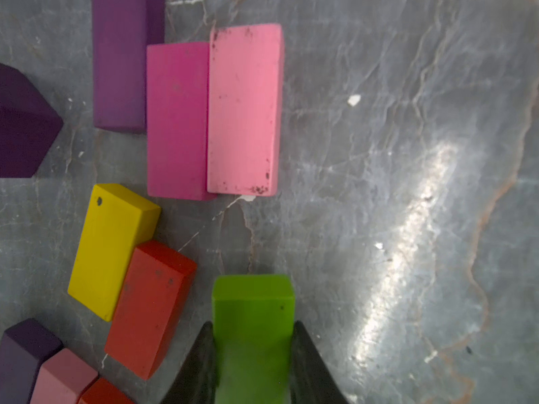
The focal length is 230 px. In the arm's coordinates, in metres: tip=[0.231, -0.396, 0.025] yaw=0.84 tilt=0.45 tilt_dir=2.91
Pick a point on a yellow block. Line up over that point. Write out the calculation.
Yellow block: pixel (122, 216)
Where the gripper would land: (251, 332)
Gap right in the picture ≈ -0.063 m
Gap up in the picture ≈ 0.044 m
Picture right, in the arm's axes = (cos(yaw), sin(yaw)) = (cos(0.84), sin(0.84)) = (0.667, 0.745)
Picture up, in the arm's axes = (-sin(yaw), cos(yaw)) = (-0.745, 0.667)
Move = gap right × picture right + gap up × picture up = -0.063 × (0.667, 0.745) + 0.044 × (-0.745, 0.667) = (-0.075, -0.018) m
Goal = tip + move = (0.231, -0.396) + (-0.075, -0.018) = (0.156, -0.414) m
Length of the move = √((-0.075)² + (-0.018)²) = 0.077 m
Already lined up (within 0.02 m)? 0.077 ≥ 0.02, so no
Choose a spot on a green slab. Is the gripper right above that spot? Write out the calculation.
Green slab: pixel (252, 300)
Where the gripper would land: (251, 332)
Gap right in the picture ≈ 0.004 m
Gap up in the picture ≈ 0.020 m
Picture right, in the arm's axes = (cos(yaw), sin(yaw)) = (cos(0.84), sin(0.84)) = (0.667, 0.745)
Picture up, in the arm's axes = (-sin(yaw), cos(yaw)) = (-0.745, 0.667)
Move = gap right × picture right + gap up × picture up = 0.004 × (0.667, 0.745) + 0.020 × (-0.745, 0.667) = (-0.012, 0.016) m
Goal = tip + move = (0.231, -0.396) + (-0.012, 0.016) = (0.219, -0.380) m
Length of the move = √((-0.012)² + 0.016²) = 0.02000 m
Lined up (within 0.02 m)? 0.02000 ≥ 0.02, so no
